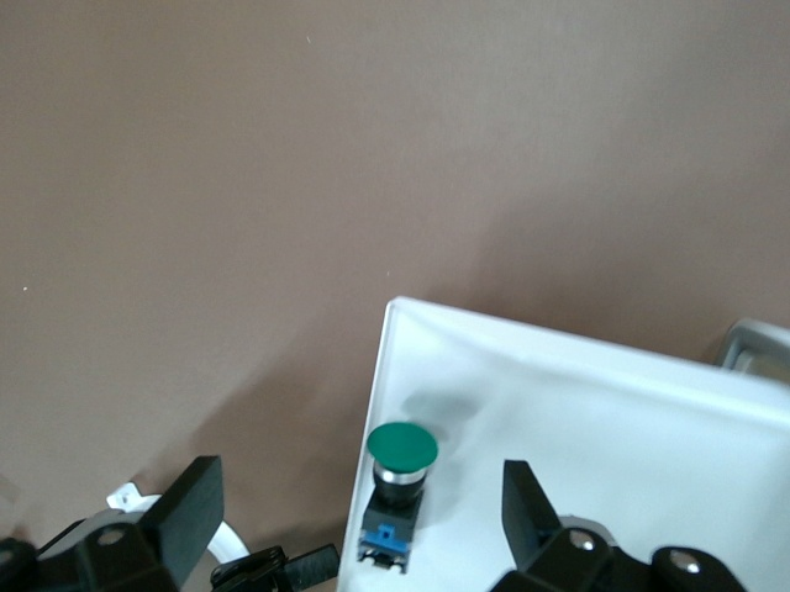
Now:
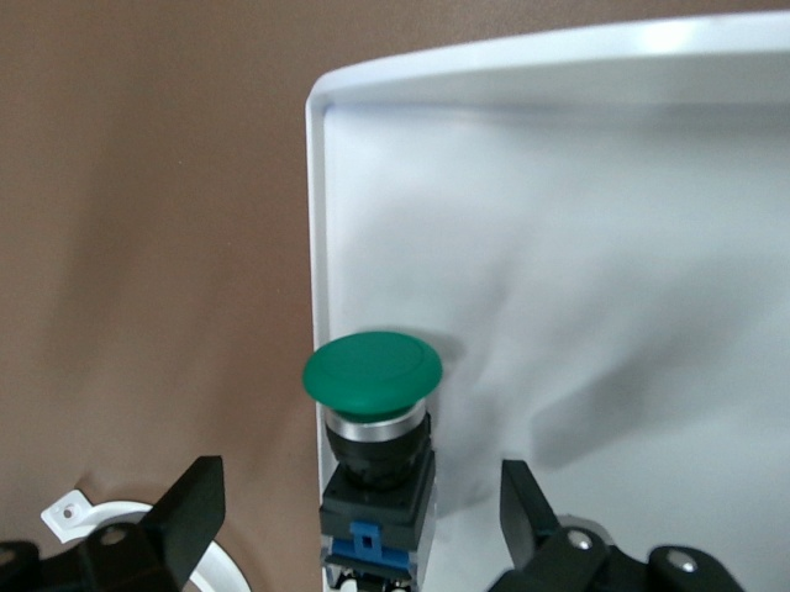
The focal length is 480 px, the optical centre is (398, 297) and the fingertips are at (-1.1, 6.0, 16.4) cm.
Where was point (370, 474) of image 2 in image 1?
[394, 499]
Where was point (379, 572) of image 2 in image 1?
[388, 553]
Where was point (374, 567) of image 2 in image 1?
[385, 550]
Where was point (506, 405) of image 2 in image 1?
[469, 471]
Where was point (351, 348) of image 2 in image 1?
[393, 432]
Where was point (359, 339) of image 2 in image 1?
[396, 427]
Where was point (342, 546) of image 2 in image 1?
[370, 537]
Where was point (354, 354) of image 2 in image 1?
[395, 436]
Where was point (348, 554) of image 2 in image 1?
[373, 541]
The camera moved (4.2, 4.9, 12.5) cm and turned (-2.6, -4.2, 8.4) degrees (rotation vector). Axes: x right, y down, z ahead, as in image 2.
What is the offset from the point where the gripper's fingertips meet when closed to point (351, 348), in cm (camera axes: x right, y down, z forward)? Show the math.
In image 1: (393, 432)
Lens distortion: small
Corrected for the turn = (393, 432) rotated by (2.6, 4.2, -8.4) degrees = (446, 406)
Shift in x = 446 - 351 = 95 px
Pixels from centre = 446 - 398 = 48 px
Depth = (focal length * move right - pixels from centre * move ahead) / shift = (480 * 4.2 - 48 * 12.5) / 95 = (2016 - 600) / 95 = 1416 / 95 = 14.9 cm
Right of the camera = (x - centre x) * depth / focal length = (351 - 398) * 14.9 / 480 = -1.5 cm
Down from the camera = (y - centre y) * depth / focal length = (348 - 297) * 14.9 / 480 = 1.6 cm
From the fingertips = (right, down, depth) - fingertips = (-1.5, 1.6, 14.9) - (-1.1, 6.0, 16.4) = (-0.4, -4.4, -1.5) cm
Between the fingers? no
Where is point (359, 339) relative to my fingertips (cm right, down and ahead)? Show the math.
In image 1: (396, 427)
Lens distortion: small
Corrected for the turn = (396, 427) rotated by (2.6, 4.2, -8.4) degrees = (448, 401)
Shift in x = 448 - 359 = 89 px
Pixels from centre = 448 - 398 = 50 px
Depth = (focal length * move right - pixels from centre * move ahead) / shift = (480 * 4.2 - 50 * 12.5) / 89 = (2016 - 625) / 89 = 1391 / 89 = 15.6 cm
Right of the camera = (x - centre x) * depth / focal length = (359 - 398) * 15.6 / 480 = -1.3 cm
Down from the camera = (y - centre y) * depth / focal length = (339 - 297) * 15.6 / 480 = 1.4 cm
From the fingertips = (right, down, depth) - fingertips = (-1.3, 1.4, 15.6) - (-1.1, 6.0, 16.4) = (-0.2, -4.6, -0.8) cm
Between the fingers? no
